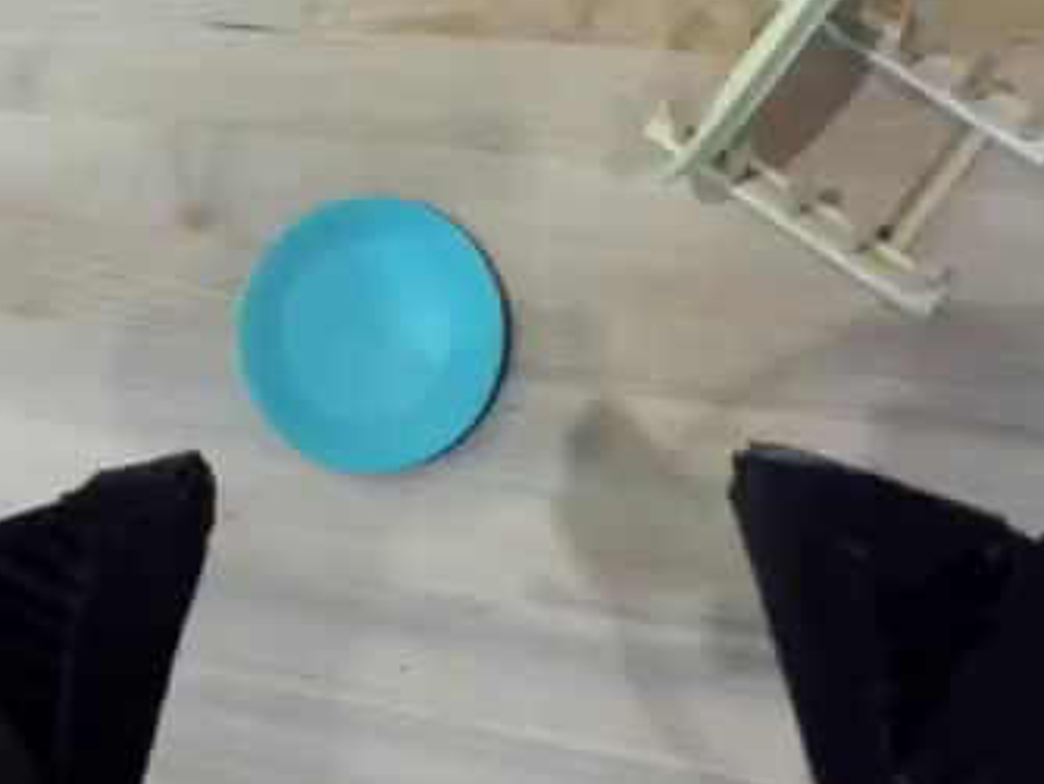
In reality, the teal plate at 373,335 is 12 cm wide.
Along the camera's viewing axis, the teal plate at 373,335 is 48 cm out.
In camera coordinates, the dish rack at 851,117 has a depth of 43 cm.
